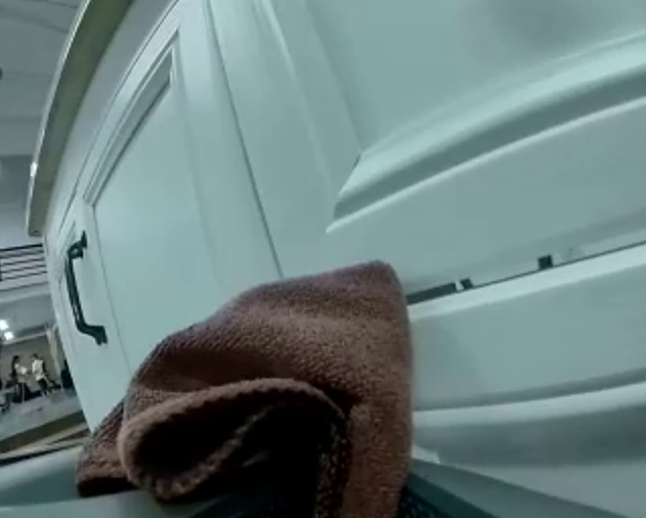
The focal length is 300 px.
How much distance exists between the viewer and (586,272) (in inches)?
2.35

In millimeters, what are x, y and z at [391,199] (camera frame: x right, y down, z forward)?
(21, -19, 95)

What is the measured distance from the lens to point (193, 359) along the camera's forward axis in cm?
9.3

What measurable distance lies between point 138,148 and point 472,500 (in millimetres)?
279

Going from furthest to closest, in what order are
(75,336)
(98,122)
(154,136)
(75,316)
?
(75,336), (75,316), (98,122), (154,136)

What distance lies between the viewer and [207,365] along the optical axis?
9.0 centimetres

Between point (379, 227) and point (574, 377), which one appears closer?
point (574, 377)

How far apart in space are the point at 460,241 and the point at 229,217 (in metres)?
0.104

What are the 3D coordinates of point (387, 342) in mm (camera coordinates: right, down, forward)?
(19, 25, 87)

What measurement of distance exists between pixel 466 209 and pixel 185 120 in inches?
6.25

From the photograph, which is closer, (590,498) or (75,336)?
(590,498)

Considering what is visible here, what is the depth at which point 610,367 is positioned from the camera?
5.5 cm

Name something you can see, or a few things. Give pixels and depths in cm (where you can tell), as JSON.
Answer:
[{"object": "cloth", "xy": [276, 403], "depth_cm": 7.5}, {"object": "drawer fronts", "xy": [622, 81]}]

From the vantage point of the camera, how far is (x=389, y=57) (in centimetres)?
9.6

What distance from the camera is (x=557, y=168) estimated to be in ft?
0.213

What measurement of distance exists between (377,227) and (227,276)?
8.3 centimetres

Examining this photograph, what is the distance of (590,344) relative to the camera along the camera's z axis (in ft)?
0.190

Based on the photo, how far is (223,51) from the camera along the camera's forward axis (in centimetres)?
14.1
